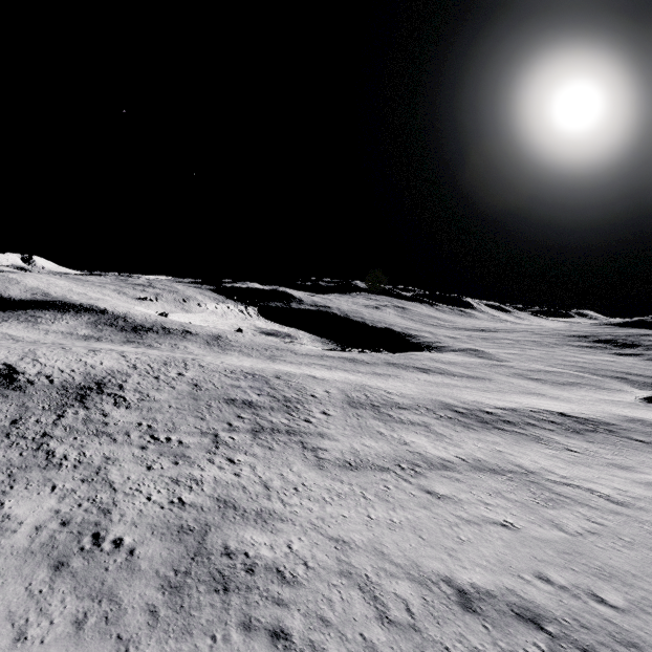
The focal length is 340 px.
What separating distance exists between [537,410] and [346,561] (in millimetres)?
38618

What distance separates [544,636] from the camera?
10.3m

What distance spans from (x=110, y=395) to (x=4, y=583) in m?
22.9

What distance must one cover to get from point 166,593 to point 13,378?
110 feet

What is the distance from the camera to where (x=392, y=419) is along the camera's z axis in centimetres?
3424

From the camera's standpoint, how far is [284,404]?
35580 millimetres

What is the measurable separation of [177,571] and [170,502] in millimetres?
5372

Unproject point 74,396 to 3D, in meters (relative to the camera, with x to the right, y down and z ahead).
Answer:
(-23.44, 6.75, 31.01)

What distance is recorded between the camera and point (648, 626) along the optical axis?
35.8 feet

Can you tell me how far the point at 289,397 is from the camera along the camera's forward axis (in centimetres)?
3780

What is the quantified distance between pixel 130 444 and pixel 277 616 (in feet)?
57.9

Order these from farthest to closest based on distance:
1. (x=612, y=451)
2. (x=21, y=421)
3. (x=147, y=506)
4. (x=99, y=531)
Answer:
(x=612, y=451) > (x=21, y=421) > (x=147, y=506) > (x=99, y=531)

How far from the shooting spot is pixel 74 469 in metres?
19.7

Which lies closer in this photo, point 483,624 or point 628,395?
point 483,624

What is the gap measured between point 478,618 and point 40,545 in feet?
55.0

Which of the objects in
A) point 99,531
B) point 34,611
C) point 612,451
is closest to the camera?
point 34,611

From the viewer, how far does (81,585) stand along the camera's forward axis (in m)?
11.5

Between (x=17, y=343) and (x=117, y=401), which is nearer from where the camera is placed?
(x=117, y=401)

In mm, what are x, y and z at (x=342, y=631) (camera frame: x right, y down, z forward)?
(488, 9341, 10136)

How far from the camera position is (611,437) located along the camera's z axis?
34172 millimetres

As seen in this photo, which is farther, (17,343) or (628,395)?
(628,395)

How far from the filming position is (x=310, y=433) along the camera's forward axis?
1124 inches

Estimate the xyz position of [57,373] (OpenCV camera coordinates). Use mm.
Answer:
(-28902, 5289, 35704)
